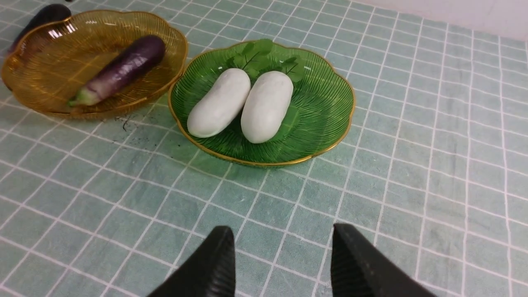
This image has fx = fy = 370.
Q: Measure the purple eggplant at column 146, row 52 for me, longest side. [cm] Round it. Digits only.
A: 15
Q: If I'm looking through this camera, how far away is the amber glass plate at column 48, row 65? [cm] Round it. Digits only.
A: 57
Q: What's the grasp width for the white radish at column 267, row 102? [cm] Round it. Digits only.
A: 5
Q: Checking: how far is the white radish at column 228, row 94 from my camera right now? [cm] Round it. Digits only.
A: 49
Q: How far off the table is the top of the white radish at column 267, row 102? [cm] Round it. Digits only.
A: 5
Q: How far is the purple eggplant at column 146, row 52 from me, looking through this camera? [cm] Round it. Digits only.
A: 54
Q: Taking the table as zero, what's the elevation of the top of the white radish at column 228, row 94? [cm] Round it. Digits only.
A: 6
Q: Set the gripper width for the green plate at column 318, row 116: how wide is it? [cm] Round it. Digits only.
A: 25
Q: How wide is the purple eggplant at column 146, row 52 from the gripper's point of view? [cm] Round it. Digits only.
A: 4
